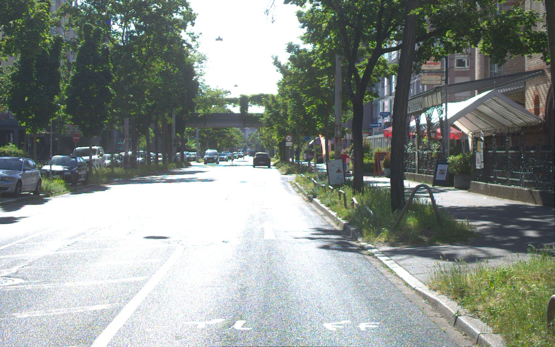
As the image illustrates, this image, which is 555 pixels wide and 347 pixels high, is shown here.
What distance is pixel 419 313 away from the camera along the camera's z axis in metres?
9.78

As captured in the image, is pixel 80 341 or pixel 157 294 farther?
pixel 157 294

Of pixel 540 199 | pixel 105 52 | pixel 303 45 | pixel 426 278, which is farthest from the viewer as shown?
pixel 105 52

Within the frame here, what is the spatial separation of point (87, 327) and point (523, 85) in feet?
116

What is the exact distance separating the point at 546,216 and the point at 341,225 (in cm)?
443

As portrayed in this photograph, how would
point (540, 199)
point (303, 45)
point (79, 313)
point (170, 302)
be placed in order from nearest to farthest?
point (79, 313) → point (170, 302) → point (540, 199) → point (303, 45)

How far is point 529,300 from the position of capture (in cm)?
875

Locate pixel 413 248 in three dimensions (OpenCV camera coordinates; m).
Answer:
(2.29, 1.30, 16.52)

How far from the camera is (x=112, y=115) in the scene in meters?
53.3

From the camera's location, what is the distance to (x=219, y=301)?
10370 mm

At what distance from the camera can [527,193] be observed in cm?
2593

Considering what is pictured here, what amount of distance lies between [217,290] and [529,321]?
445 centimetres

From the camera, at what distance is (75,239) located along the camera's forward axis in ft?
58.1

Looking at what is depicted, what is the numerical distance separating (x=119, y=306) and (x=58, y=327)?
1.25m

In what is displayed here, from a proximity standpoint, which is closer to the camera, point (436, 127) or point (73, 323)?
point (73, 323)

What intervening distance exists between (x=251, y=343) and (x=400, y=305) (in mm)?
2653

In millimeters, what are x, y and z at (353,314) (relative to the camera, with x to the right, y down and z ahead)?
(758, 1405, 9671)

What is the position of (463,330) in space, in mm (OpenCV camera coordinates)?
(1676, 1422, 8834)

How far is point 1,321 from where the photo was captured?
8938mm

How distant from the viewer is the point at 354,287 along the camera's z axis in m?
11.8

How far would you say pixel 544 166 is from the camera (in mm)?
24742

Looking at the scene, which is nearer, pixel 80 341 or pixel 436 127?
pixel 80 341

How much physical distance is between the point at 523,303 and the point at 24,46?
26.3 metres
